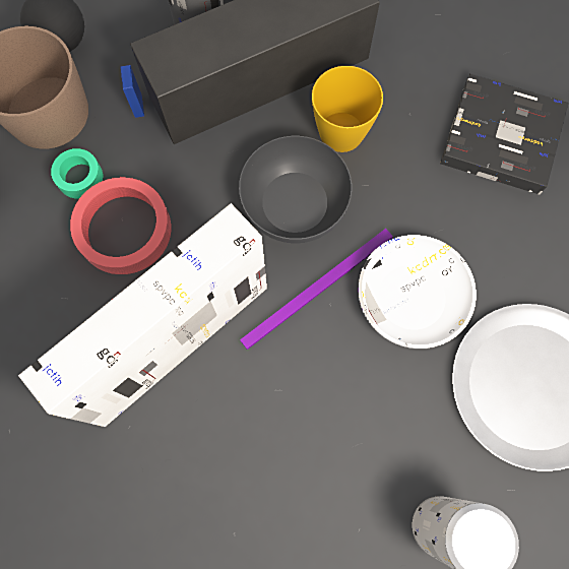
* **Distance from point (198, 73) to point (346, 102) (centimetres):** 16.8
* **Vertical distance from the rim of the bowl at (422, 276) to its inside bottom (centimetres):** 2.6
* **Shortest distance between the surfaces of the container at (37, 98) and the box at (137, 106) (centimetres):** 4.4
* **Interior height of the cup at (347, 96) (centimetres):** 6.8
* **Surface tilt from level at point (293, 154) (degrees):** 55
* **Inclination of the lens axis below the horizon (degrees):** 74
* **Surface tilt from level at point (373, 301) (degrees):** 33
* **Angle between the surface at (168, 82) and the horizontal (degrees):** 0
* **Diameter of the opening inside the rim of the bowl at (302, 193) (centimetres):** 11.1
